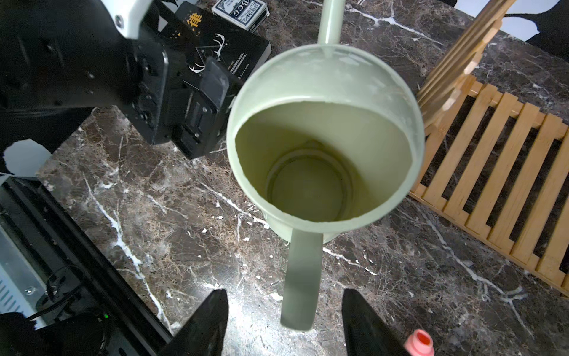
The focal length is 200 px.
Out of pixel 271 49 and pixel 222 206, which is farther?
pixel 271 49

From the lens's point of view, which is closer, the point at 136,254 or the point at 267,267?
the point at 267,267

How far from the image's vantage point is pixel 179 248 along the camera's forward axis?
0.315 m

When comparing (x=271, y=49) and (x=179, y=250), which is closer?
(x=179, y=250)

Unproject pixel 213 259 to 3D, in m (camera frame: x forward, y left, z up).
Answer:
(0.308, 0.106, -0.110)

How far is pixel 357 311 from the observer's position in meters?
0.076

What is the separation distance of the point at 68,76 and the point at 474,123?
44.2 cm

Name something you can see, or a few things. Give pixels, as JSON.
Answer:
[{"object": "sage-green watering can", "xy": [323, 77]}]

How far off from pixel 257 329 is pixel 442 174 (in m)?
0.335

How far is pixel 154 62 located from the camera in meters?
0.114

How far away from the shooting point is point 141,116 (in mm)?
127

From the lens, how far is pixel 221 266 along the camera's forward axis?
0.304 m

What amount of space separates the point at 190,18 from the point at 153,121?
1.267 feet

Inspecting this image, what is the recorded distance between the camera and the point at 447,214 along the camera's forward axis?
0.275m

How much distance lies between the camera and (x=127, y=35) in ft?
0.348

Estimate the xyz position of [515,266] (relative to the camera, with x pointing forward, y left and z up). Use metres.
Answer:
(0.274, -0.324, -0.107)

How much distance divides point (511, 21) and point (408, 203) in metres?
0.356

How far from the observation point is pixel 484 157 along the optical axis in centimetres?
28.6
